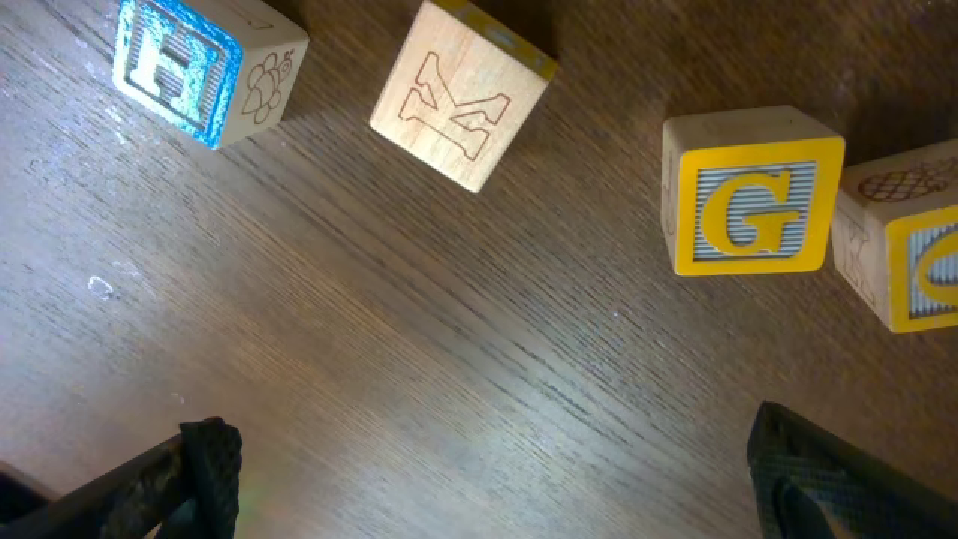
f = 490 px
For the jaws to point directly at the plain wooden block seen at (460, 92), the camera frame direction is up.
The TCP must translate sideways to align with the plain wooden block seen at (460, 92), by 0.003 m to the left.
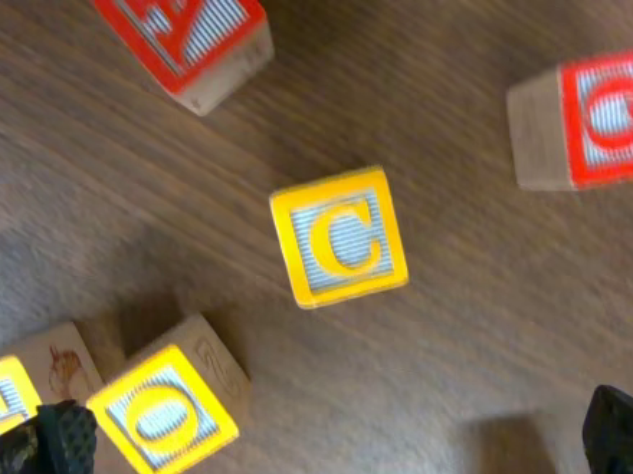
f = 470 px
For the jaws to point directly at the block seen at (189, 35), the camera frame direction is up.
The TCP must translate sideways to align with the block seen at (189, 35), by 0.031 m to the left.
